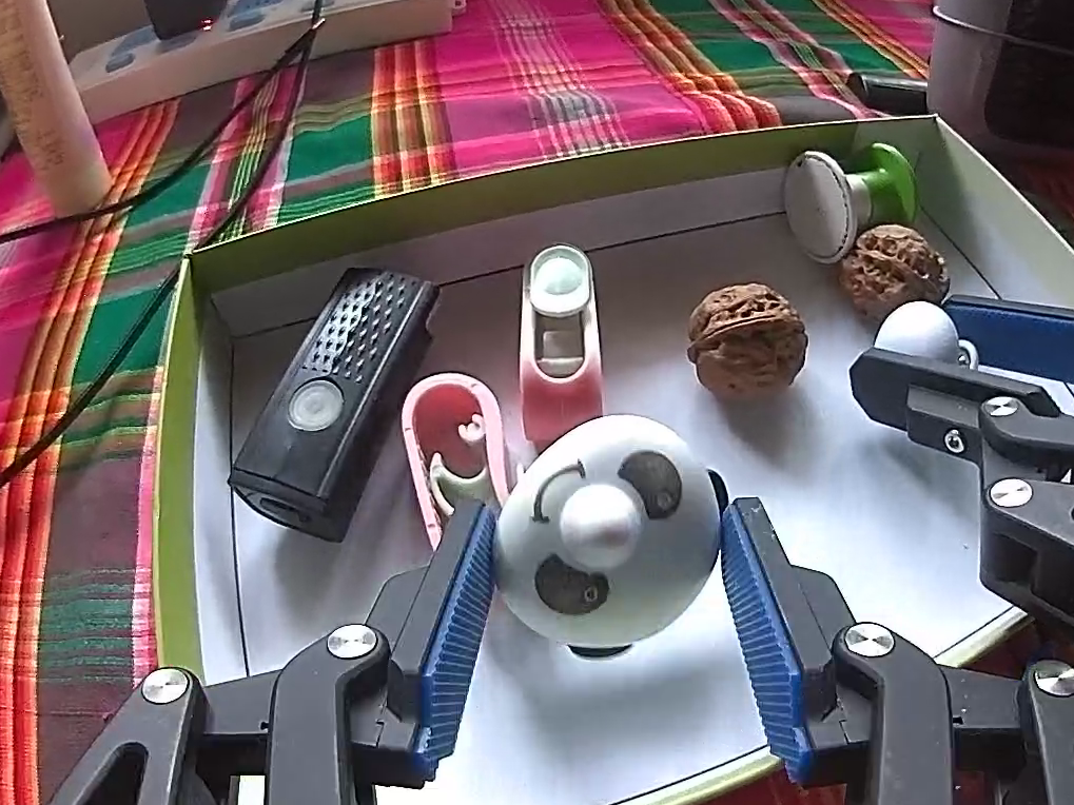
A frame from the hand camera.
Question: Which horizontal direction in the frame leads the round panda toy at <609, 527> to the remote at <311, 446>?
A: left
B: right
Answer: A

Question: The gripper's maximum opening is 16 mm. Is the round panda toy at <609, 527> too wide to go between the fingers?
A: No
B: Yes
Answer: B

